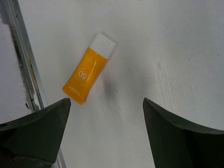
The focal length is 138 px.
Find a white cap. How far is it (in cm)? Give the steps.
Location: (103, 45)
Opposite edges: (94, 39), (111, 51)
Apparent size = sqrt((111 - 94)^2 + (51 - 39)^2) = 21 px
Actual size ≈ 3.1 cm
Distance = focal length * actual size / apparent size = 138 * 3.1 / 21 = 20.4 cm
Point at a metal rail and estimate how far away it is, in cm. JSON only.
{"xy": [24, 70], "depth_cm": 26.0}
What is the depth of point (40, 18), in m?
0.234
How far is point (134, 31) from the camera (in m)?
0.209
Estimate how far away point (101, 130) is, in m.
0.244
